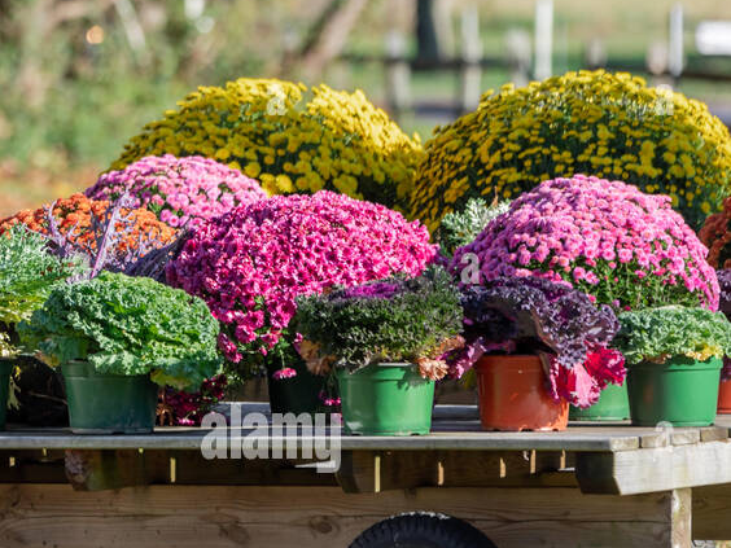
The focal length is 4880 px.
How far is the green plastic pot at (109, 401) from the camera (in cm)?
1240.6
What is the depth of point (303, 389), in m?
12.937
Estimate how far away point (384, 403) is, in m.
11.961
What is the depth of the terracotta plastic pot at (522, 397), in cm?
1202.3
